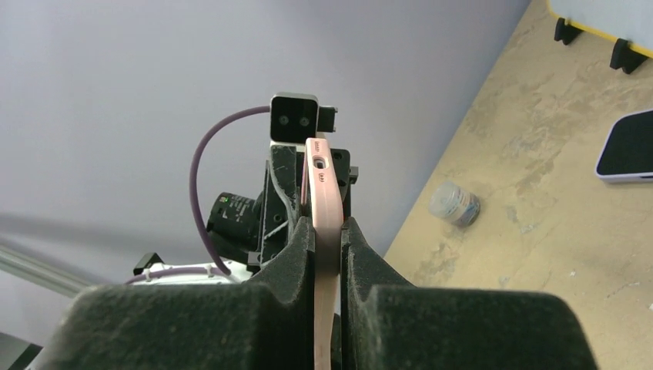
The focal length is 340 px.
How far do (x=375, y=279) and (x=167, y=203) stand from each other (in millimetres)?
718

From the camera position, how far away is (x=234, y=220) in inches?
12.81

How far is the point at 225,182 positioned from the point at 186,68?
237mm

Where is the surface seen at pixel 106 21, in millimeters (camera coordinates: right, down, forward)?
(-432, -322, 631)

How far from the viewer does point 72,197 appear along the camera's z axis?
0.683 m

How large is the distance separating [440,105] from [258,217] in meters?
0.540

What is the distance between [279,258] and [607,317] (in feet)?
1.038

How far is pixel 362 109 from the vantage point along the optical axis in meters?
0.709

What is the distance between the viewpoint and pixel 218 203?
1.085ft

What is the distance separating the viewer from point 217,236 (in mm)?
328

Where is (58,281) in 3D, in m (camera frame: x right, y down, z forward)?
(-0.572, 0.190, 0.690)

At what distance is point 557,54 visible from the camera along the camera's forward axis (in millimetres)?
508

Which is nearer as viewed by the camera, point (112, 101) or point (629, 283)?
point (629, 283)

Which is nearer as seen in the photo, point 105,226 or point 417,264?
point 417,264

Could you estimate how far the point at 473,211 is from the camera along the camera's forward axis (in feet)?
1.641

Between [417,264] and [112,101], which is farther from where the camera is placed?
[112,101]

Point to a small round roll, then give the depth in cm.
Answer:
[454,204], 49.6 cm

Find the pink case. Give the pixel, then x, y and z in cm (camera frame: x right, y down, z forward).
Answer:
(324, 193), at (-0.3, 0.1, 13.2)

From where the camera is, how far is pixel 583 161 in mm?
373
